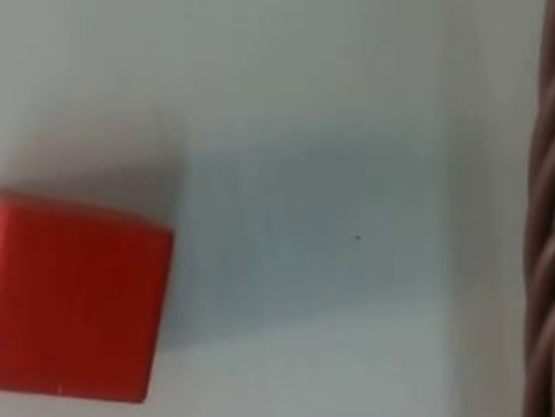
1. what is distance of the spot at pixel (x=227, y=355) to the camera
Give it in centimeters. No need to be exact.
22cm
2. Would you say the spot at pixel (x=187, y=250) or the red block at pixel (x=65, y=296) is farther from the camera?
the spot at pixel (x=187, y=250)
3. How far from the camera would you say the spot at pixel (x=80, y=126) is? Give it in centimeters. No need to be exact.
20cm
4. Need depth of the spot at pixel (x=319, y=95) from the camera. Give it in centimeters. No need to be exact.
22cm
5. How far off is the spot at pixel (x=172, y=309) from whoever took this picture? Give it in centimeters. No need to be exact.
21cm
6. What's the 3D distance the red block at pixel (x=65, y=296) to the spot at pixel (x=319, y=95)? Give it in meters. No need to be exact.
0.07m
